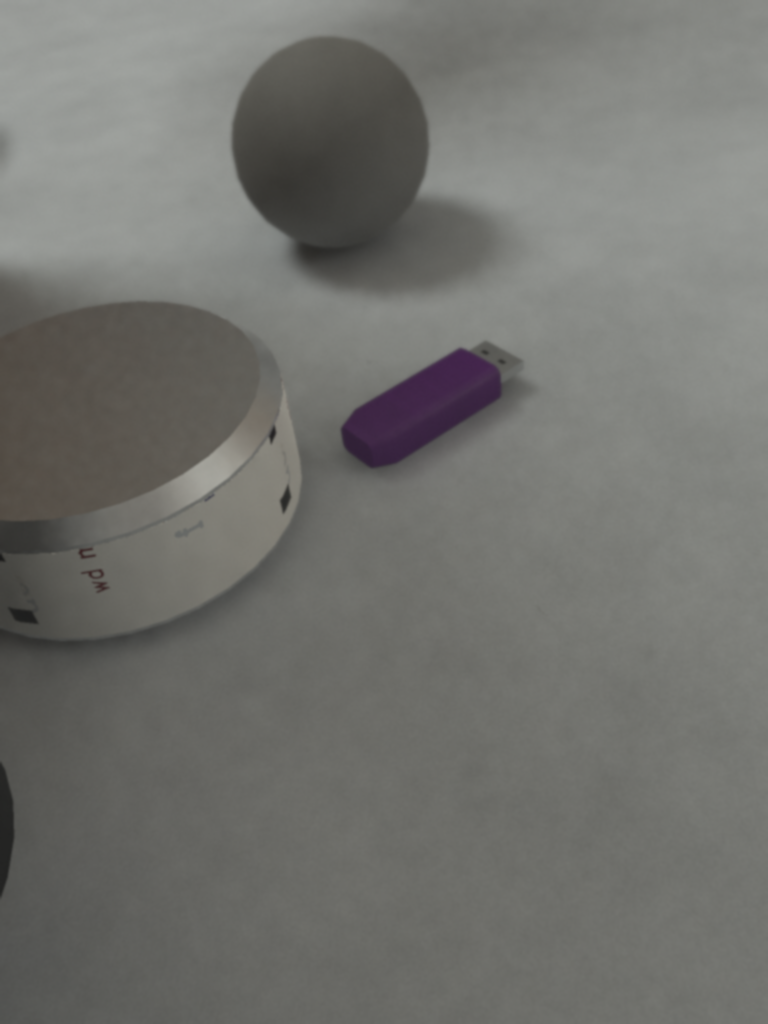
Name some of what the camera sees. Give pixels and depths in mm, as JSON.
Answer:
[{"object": "ball", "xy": [330, 141], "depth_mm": 279}]

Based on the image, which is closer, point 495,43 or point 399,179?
point 399,179

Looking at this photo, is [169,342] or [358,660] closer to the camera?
[358,660]

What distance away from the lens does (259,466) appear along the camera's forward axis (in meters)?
0.205

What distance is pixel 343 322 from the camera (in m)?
0.291

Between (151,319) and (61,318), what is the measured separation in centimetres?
2.3

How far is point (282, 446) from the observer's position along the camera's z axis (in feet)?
0.707

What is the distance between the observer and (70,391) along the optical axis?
8.57 inches

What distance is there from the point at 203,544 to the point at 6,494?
1.55 inches

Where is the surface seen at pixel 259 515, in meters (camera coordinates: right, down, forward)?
(-0.026, 0.001, 0.210)

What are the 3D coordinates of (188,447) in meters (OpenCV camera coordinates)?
(-0.039, -0.013, 0.199)

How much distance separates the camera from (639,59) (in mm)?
411

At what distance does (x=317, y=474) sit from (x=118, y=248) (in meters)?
0.146

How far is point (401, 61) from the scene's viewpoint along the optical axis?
0.438 metres

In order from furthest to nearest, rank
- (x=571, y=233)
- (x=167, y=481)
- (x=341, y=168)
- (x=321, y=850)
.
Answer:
1. (x=571, y=233)
2. (x=341, y=168)
3. (x=167, y=481)
4. (x=321, y=850)

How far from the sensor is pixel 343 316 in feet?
0.961

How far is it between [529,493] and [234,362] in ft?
0.241

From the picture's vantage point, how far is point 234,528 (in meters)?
0.205
